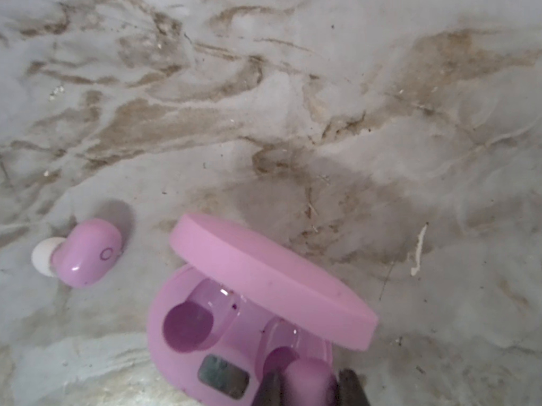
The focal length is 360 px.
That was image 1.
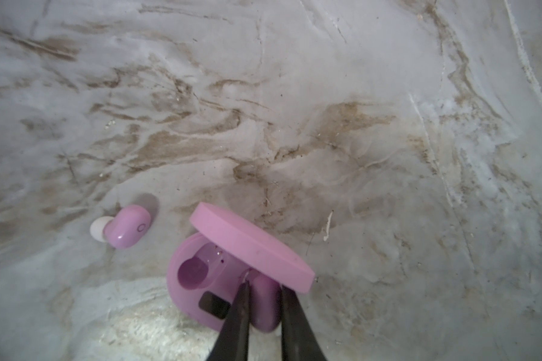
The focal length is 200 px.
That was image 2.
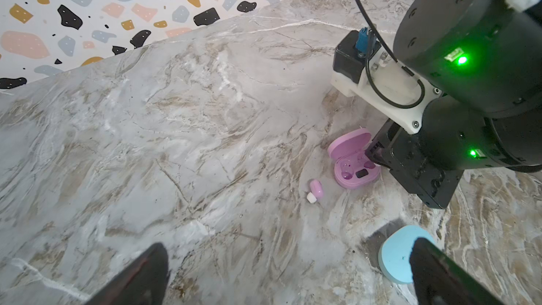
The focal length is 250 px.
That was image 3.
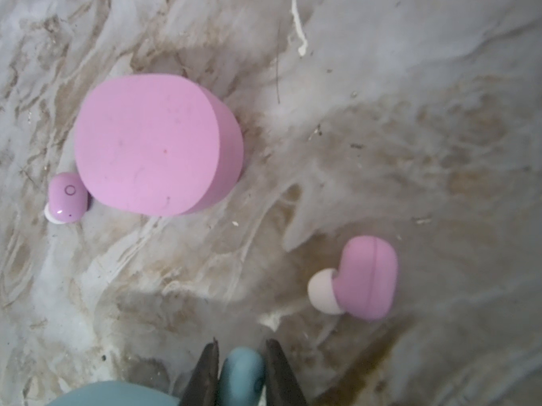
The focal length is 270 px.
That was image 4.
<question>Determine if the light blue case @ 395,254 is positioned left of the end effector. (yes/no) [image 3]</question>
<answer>No.</answer>
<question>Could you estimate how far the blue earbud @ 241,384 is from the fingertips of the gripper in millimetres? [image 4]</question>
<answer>Roughly 12 mm.</answer>
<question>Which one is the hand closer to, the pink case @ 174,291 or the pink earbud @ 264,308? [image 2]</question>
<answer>closer: the pink earbud</answer>
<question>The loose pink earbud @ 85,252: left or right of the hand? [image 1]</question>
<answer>Left, judging by the image.</answer>
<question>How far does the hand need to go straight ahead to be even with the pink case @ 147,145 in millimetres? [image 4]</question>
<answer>I'd say 17 mm.</answer>
